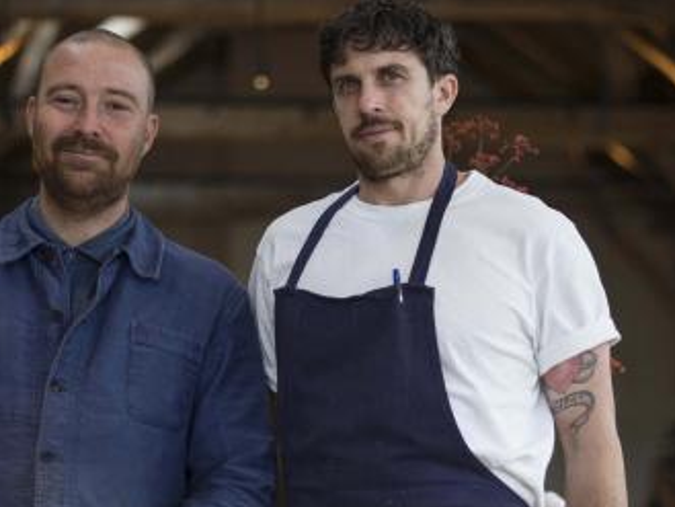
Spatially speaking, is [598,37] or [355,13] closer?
[355,13]

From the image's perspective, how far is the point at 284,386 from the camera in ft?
7.02

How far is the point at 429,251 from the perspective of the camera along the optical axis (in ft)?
6.86

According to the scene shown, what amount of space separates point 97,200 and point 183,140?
1369cm

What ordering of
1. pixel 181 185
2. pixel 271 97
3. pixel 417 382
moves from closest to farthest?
pixel 417 382
pixel 271 97
pixel 181 185

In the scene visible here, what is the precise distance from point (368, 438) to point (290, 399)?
0.13 meters

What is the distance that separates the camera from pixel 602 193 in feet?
51.1

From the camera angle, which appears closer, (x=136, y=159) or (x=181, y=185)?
(x=136, y=159)

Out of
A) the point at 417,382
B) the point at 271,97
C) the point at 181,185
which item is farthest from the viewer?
the point at 181,185

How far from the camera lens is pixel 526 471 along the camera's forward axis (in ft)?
6.76

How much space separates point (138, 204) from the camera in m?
14.8

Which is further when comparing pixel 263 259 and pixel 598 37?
pixel 598 37

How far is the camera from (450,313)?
2062mm

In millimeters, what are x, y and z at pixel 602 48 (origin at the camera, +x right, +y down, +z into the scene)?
(1874, -1451, 12632)

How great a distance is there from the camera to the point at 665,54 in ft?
41.3

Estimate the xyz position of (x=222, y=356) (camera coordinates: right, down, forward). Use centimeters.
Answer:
(-14, 12, 214)

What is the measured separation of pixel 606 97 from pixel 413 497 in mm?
10733

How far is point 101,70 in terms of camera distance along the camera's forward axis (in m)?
2.12

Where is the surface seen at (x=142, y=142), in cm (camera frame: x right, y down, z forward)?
(-24, -13, 217)

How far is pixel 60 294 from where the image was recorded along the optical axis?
2.11 meters

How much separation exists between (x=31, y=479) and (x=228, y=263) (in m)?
13.5

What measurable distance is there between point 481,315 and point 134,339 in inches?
16.1

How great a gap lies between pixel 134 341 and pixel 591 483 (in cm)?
57
